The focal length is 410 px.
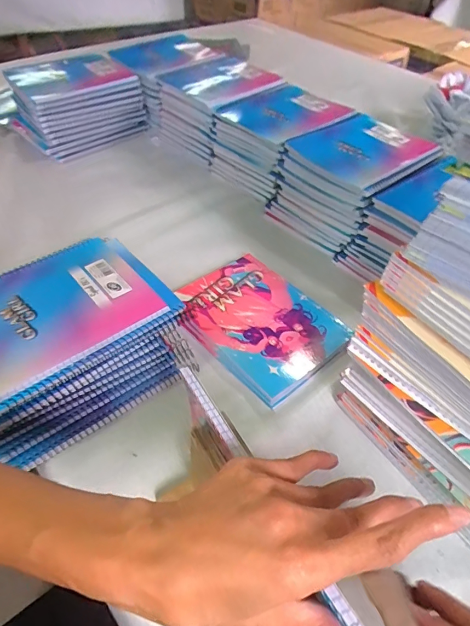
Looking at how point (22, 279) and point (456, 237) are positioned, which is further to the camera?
point (22, 279)

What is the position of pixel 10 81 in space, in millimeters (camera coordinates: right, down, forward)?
(-467, -482, 862)

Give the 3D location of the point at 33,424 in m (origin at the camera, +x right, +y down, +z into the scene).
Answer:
(-0.195, 0.108, 0.401)

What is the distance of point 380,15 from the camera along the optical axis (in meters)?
2.074

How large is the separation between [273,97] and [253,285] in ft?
1.396

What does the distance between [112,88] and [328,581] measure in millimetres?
844

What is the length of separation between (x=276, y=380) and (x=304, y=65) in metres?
1.078

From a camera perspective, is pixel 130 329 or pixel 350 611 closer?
pixel 350 611

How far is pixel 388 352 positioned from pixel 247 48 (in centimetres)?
141.5

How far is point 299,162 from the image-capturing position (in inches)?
25.27

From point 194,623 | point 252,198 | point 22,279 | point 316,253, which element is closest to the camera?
point 194,623

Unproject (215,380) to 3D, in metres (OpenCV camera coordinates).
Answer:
(-0.023, 0.078, 0.476)

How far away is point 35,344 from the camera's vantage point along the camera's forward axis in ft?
1.260

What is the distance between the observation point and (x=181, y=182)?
0.770 metres

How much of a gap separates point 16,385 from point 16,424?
0.193 feet

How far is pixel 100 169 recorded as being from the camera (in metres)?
0.765

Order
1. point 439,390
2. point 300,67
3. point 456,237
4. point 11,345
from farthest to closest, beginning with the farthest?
point 300,67
point 11,345
point 439,390
point 456,237

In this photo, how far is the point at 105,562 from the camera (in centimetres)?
20.4

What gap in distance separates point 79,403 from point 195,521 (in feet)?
0.835

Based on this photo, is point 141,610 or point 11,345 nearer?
point 141,610

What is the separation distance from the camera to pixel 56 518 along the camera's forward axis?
8.84 inches

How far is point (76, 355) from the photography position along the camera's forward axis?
0.379m

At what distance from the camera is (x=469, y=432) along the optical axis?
32.1 cm
